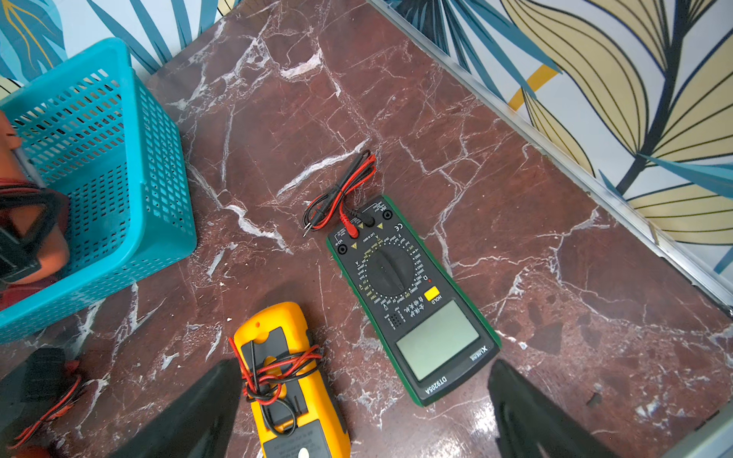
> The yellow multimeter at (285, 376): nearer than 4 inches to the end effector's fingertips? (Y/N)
N
